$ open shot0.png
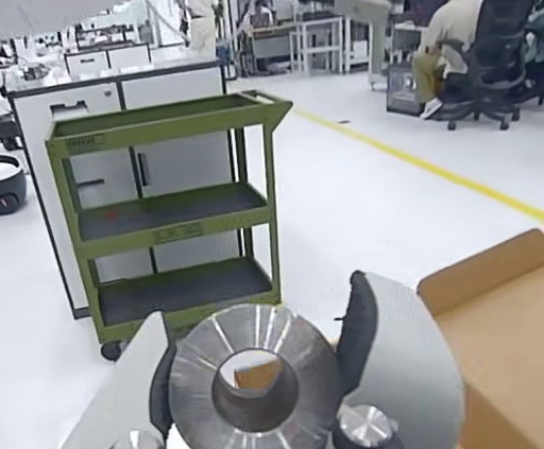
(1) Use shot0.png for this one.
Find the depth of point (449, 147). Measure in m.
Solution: 3.34
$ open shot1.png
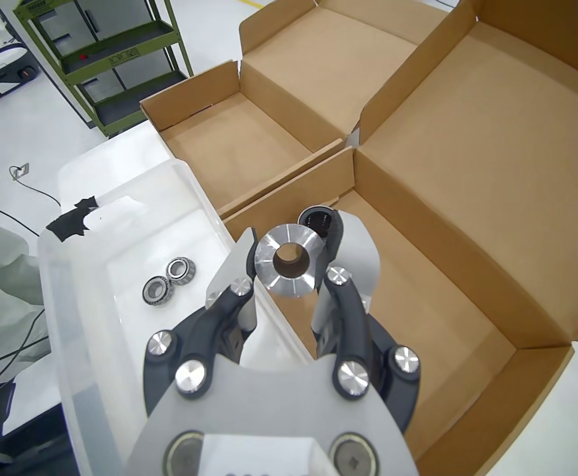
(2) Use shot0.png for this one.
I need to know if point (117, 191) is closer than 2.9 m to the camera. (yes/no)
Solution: yes
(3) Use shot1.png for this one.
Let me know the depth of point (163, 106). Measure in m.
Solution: 0.41
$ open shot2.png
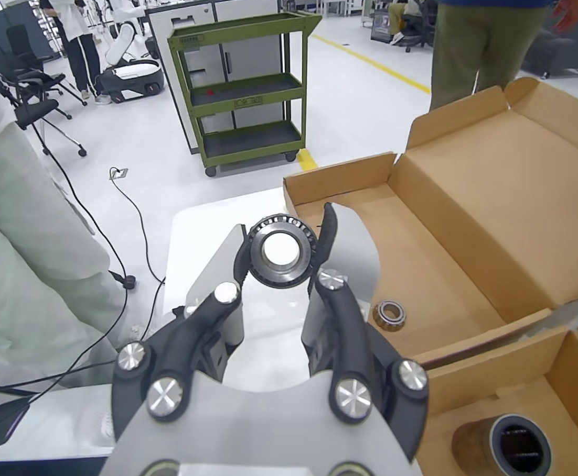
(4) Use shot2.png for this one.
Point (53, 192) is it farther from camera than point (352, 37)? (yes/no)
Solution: no
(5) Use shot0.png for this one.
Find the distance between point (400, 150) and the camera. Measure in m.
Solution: 3.40
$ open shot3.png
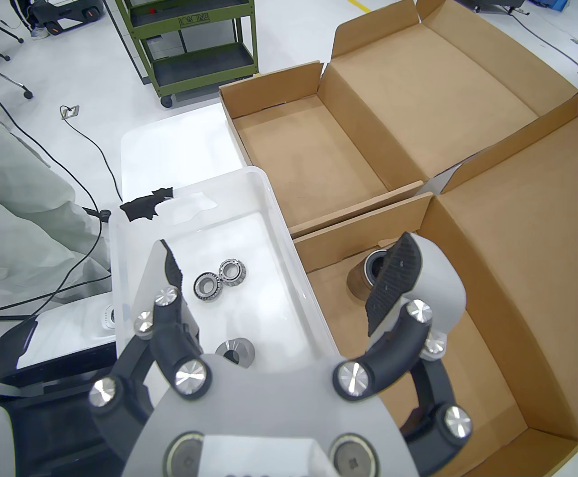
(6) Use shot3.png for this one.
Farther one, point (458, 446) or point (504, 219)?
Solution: point (504, 219)
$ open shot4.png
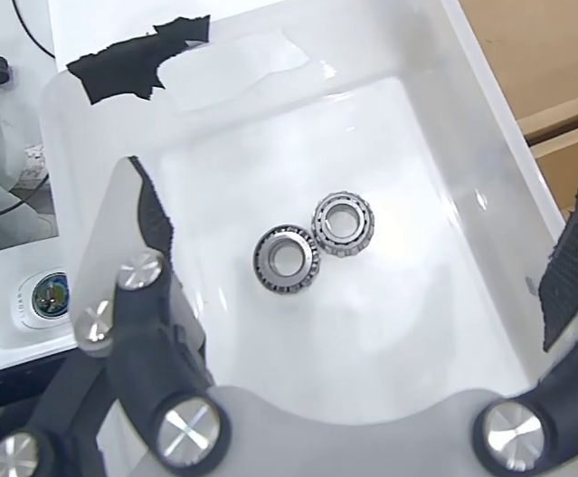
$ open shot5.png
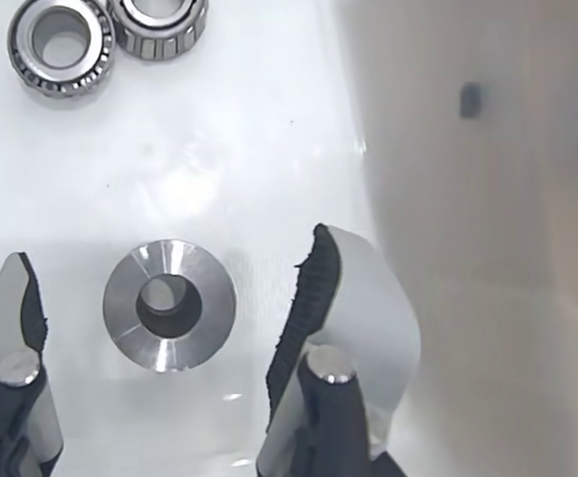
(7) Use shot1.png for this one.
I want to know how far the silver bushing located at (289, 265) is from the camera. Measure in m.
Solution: 0.12
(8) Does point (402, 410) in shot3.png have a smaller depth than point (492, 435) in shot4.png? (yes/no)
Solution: no
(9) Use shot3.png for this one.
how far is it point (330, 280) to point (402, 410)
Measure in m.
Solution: 0.17
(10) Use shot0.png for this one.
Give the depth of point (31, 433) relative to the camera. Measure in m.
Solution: 1.38
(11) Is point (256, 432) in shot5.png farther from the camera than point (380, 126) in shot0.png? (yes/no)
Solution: no
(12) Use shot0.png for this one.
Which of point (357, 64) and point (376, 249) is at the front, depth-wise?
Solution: point (376, 249)
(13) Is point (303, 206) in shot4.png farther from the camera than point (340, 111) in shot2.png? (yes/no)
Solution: no
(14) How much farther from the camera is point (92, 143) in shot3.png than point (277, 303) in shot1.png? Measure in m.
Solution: 0.97
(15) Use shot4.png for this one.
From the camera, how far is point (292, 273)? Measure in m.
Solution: 0.26
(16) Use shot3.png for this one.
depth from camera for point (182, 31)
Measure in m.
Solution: 1.29
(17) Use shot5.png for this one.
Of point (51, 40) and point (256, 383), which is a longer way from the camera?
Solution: point (256, 383)
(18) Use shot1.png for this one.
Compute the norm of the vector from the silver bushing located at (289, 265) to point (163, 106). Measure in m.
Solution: 0.45
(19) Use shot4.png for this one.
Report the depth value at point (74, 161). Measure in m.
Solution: 0.21
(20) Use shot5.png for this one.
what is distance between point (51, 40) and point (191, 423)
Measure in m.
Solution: 0.15
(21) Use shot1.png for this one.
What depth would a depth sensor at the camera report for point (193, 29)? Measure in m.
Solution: 2.04
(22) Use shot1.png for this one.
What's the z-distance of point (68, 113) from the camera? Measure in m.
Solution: 1.57
